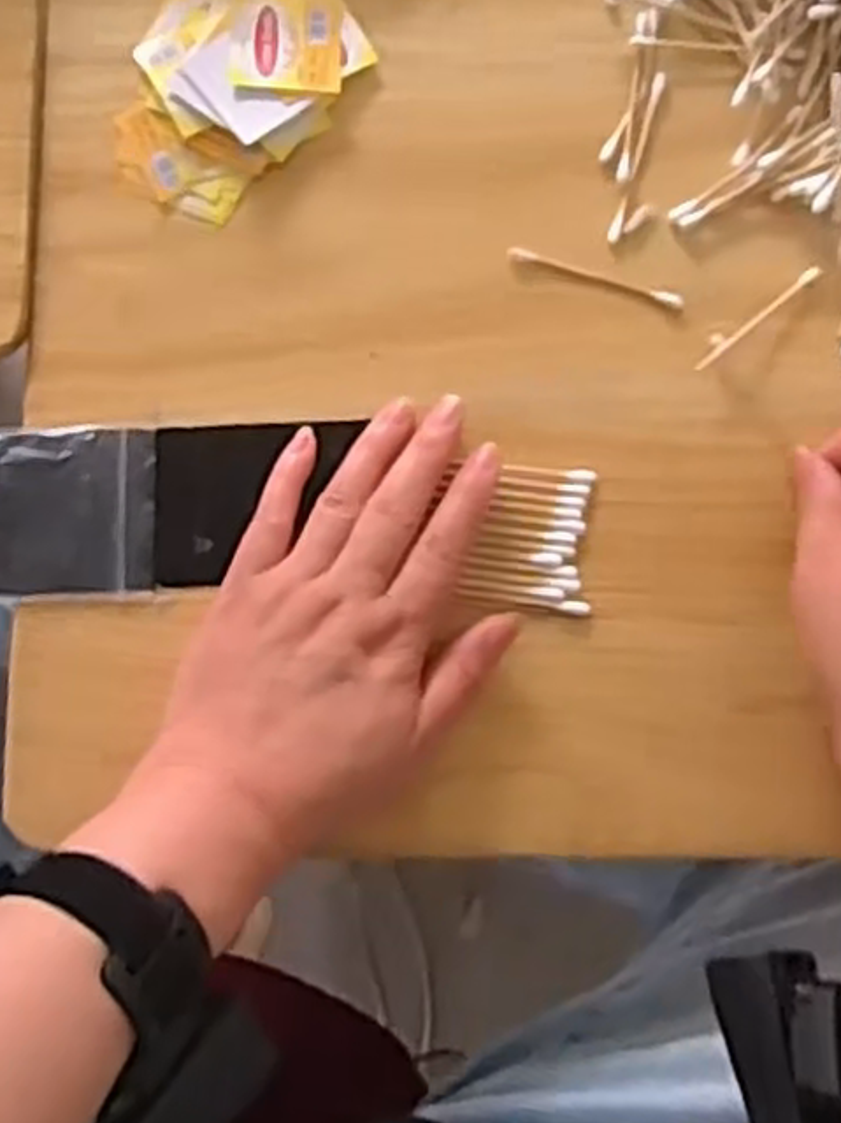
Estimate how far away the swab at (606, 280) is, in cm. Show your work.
Endpoints: (507, 256), (684, 307)
Real size ≈ 7.1 cm
Size in the image = √((684 - 507)² + (307 - 256)²) = 184 px
Focal length ≈ 1250 px
Depth = focal length · real size / size in the image = 1250 · 7.1 / 184 = 48.2 cm
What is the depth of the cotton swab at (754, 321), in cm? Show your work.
Endpoints: (697, 365), (821, 269)
Real size ≈ 6.0 cm
Size in the image = √((821 - 697)² + (365 - 269)²) = 157 px
Depth = focal length · real size / size in the image = 1250 · 6.0 / 157 = 47.8 cm
